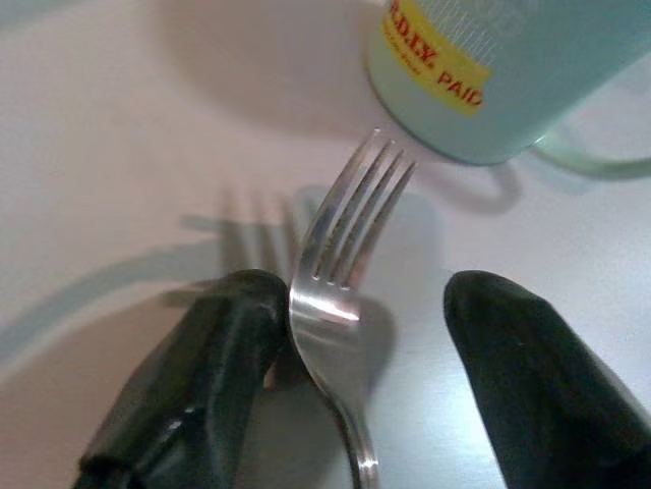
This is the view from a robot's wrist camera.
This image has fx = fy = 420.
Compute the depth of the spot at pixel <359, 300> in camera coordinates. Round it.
4 inches
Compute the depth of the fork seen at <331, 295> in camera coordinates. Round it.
4 inches
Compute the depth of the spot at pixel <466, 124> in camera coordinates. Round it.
5 inches
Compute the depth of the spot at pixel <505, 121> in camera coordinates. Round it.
5 inches
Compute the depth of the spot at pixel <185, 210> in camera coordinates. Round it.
4 inches
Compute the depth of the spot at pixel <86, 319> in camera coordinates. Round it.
4 inches
